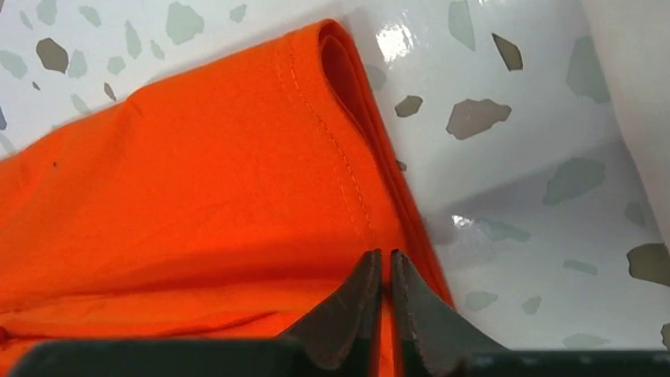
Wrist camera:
the orange fabric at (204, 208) offset from fingertips along pointing direction:
47 mm
lateral correction for the orange fabric:
left
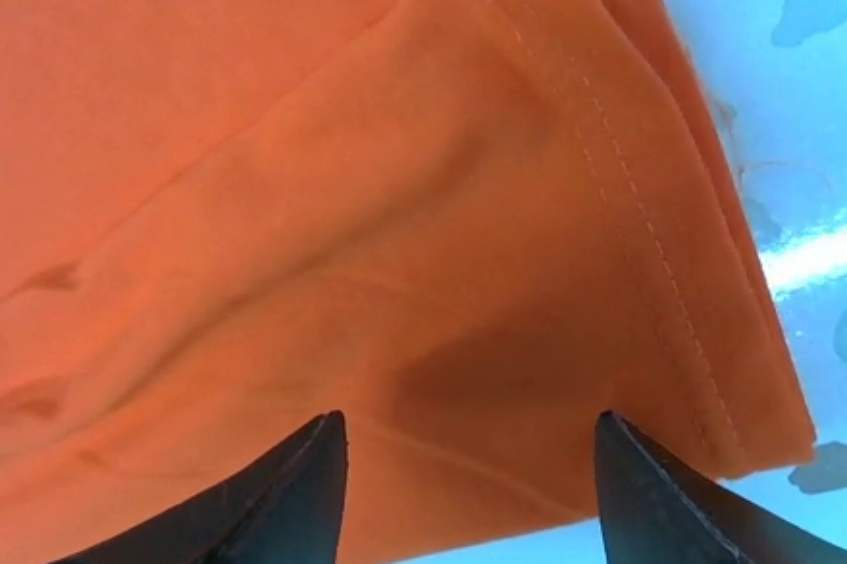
the orange cloth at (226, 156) offset from fingertips along pointing direction:
45 mm
lateral correction for the orange cloth:
left
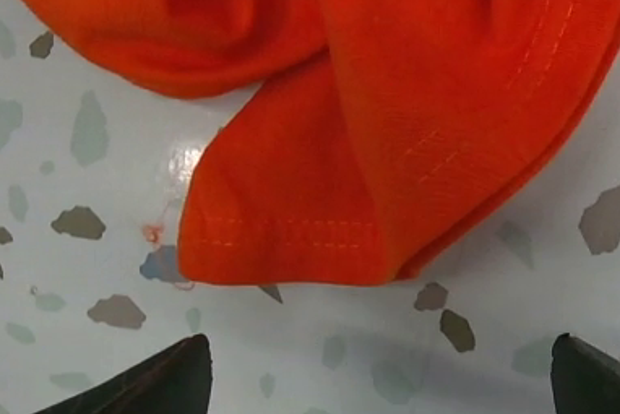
the orange cloth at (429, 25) offset from fingertips along pointing direction:
45 mm
lateral correction for the orange cloth:
right
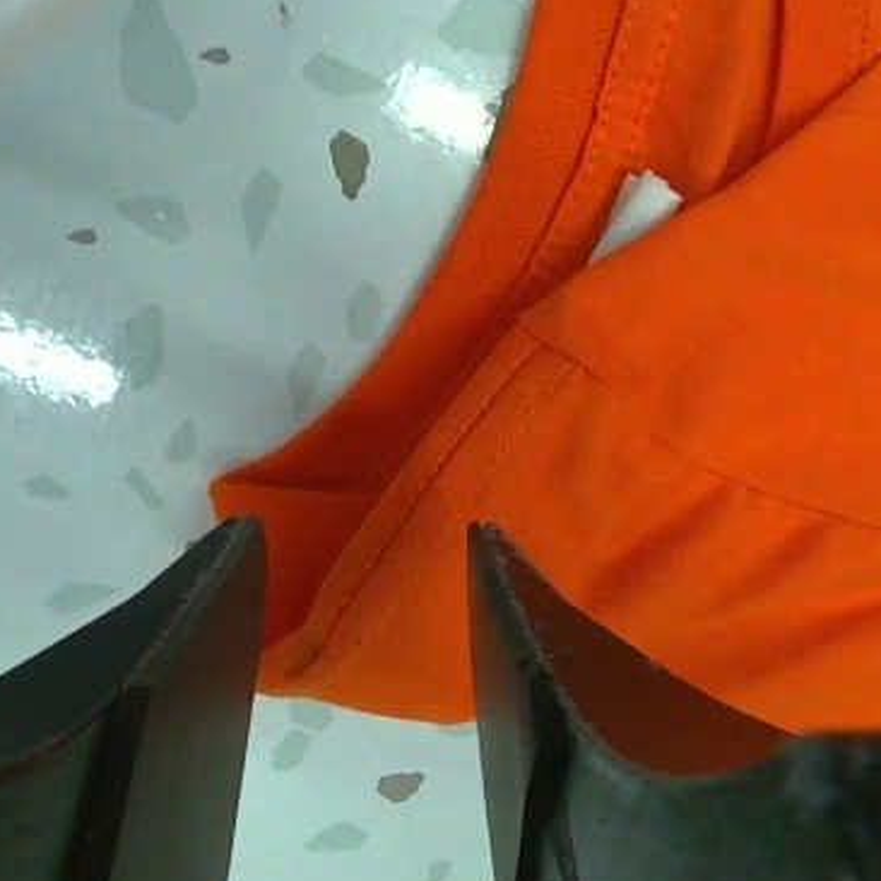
the orange cloth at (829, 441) offset from fingertips along pointing direction:
45 mm
lateral correction for the orange cloth:
right
